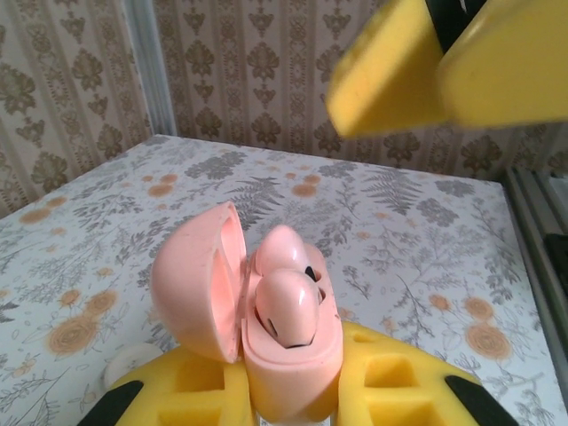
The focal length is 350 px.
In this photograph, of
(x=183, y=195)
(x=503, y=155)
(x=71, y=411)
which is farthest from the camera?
(x=503, y=155)

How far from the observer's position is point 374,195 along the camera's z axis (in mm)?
552

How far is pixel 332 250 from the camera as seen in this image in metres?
0.440

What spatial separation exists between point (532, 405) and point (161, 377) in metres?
0.330

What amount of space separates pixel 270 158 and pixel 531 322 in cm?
48.3

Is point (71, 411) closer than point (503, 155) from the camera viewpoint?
Yes

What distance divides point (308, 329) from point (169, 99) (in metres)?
0.819

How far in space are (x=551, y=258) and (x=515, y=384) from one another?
0.647 ft

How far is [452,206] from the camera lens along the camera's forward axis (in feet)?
1.709

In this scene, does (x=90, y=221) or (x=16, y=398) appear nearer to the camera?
(x=16, y=398)

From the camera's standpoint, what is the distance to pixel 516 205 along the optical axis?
0.527 m

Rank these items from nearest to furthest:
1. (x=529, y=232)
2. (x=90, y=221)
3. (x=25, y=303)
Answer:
(x=25, y=303), (x=529, y=232), (x=90, y=221)

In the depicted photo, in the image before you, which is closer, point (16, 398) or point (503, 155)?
point (16, 398)

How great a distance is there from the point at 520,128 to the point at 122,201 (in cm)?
67.1

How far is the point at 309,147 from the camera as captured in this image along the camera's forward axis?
0.735m

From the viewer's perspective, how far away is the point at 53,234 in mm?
475

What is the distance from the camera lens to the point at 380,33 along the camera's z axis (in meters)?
0.125

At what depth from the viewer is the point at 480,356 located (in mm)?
312

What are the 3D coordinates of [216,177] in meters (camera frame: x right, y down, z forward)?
(-0.125, -0.064, 0.612)

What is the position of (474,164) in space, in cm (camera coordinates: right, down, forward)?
(34.9, -9.1, 64.0)

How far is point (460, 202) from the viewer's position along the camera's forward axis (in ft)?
1.740

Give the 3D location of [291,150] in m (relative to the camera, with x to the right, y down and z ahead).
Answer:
(0.010, -0.138, 0.755)

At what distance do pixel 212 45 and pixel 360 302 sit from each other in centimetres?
58.3
